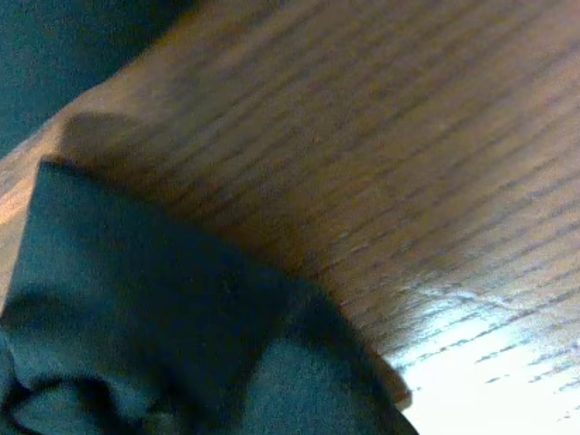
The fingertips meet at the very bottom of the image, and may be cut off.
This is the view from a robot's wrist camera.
Q1. right shift needed to reach the black fabric garment at (192, 394)?
A1. no

Q2. So how far away from us is the black fabric garment at (192, 394) in this picture, in inches?
A2. 4.2

